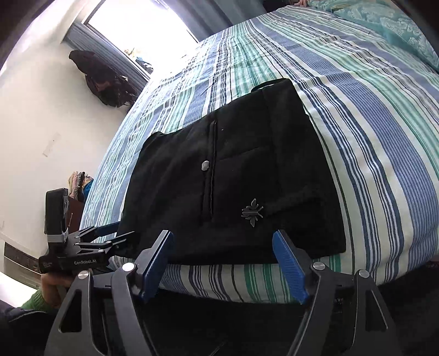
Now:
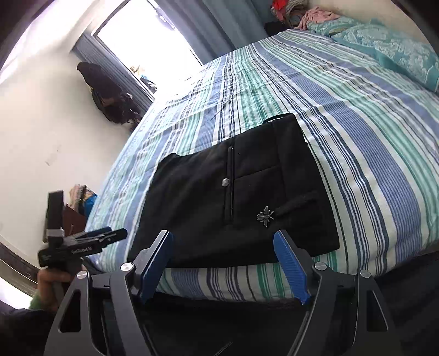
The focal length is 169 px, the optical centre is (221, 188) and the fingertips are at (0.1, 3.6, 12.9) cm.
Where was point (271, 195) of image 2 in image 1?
[261, 184]
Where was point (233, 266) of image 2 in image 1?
[218, 264]
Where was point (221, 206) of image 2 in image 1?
[198, 196]
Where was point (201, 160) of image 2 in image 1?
[182, 139]
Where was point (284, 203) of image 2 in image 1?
[276, 196]
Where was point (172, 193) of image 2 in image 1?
[153, 178]
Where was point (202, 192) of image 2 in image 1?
[180, 178]
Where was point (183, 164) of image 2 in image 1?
[166, 144]
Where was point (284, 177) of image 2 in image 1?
[277, 160]
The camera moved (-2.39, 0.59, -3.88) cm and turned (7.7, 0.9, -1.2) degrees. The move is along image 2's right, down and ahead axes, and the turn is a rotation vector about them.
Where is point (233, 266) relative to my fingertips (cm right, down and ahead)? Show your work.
In image 1: (218, 264)
Lens distortion: small
With the camera's turn undone = (218, 264) rotated by (-7.7, -0.9, 1.2) degrees = (213, 293)
Shift in y = 293 - 266 = 27 px
Pixels from centre = 293 - 188 = 105 px
Depth = (focal length * move down - pixels from centre * move ahead) / shift = (169 * 0.59 - 105 * (-3.88)) / 27 = (99.71 - (-407.4)) / 27 = 507.11 / 27 = 18.8 cm
Right of the camera ~ 1.5 cm
Down from the camera ~ 9.4 cm
From the fingertips = (right, down, depth) - fingertips = (1.5, 9.4, 18.8) - (0.1, 3.6, 12.9) = (1.4, 5.8, 5.9) cm
Is that point where the fingertips would close? no
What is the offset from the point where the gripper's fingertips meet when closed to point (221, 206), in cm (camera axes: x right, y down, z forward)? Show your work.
In image 1: (198, 196)
Lens distortion: small
With the camera's turn undone = (198, 196) rotated by (-7.7, -0.9, 1.2) degrees = (195, 219)
Shift in x = 195 - 221 = -26 px
Pixels from centre = 195 - 221 = -26 px
Depth = (focal length * move right - pixels from centre * move ahead) / shift = (169 * (-2.39) - (-26) * (-3.88)) / (-26) = (-403.91 - 100.88) / (-26) = -504.79 / (-26) = 19.4 cm
Right of the camera = (x - centre x) * depth / focal length = (221 - 221) * 19.4 / 169 = 0.0 cm
Down from the camera = (y - centre y) * depth / focal length = (206 - 188) * 19.4 / 169 = 2.1 cm
From the fingertips = (right, down, depth) - fingertips = (0.0, 2.1, 19.4) - (0.1, 3.6, 12.9) = (-0.1, -1.5, 6.5) cm
Is that point where the fingertips would close? no
